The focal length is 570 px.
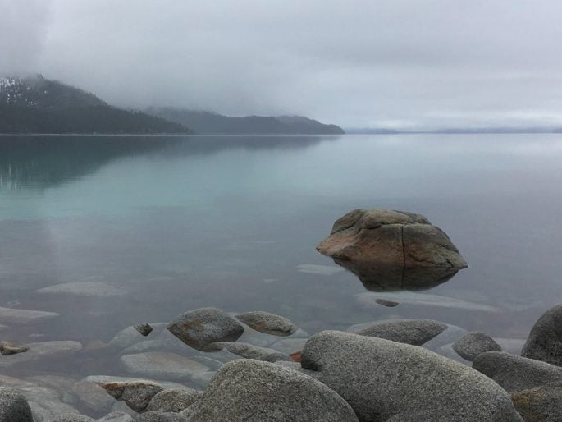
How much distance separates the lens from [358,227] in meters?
27.1

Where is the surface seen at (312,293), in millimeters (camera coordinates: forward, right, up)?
(20012, 1075, -2820)

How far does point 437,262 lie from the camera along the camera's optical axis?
24.6m

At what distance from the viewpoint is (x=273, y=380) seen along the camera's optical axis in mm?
6364

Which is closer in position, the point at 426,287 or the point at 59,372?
the point at 59,372

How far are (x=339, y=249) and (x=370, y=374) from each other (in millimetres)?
17940

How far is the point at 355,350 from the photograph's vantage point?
900 cm

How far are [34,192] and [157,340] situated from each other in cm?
3824

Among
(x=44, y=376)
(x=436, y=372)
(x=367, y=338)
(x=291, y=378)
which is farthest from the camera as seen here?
(x=44, y=376)

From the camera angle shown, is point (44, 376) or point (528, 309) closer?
point (44, 376)

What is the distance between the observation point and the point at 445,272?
24024 mm

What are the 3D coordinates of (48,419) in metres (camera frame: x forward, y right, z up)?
(9.59, -3.89, -3.49)

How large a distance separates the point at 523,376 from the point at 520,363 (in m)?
0.31

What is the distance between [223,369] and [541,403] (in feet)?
15.8

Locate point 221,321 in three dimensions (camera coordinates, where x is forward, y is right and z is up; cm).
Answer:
(1496, -154, -285)

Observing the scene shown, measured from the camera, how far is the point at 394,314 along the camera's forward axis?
58.4 ft

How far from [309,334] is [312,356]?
5829 millimetres

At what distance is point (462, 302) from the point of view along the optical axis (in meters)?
19.6

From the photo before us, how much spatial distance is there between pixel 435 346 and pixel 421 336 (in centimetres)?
50

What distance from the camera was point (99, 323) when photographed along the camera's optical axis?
51.2ft

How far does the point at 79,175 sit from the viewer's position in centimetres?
6446

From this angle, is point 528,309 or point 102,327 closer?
point 102,327

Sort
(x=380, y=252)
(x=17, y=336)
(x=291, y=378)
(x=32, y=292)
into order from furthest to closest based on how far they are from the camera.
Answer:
(x=380, y=252), (x=32, y=292), (x=17, y=336), (x=291, y=378)
